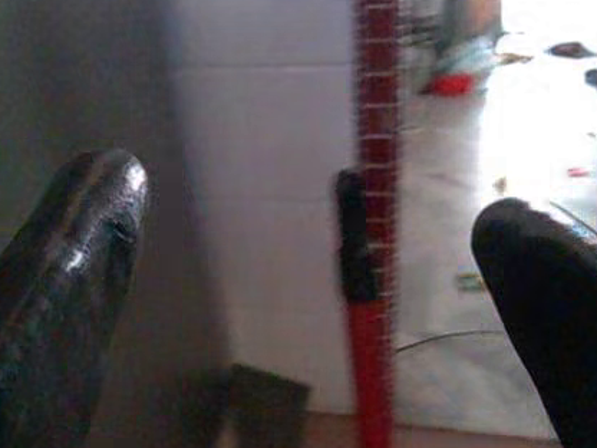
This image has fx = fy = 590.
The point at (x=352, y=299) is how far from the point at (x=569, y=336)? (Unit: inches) about 10 inches
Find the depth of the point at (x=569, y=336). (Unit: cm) about 8 centimetres
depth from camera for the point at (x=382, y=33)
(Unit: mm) about 871 millimetres
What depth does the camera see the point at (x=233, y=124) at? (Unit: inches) about 38 inches
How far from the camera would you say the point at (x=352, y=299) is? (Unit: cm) about 32 centimetres
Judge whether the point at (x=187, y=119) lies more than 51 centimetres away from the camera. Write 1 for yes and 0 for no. 1
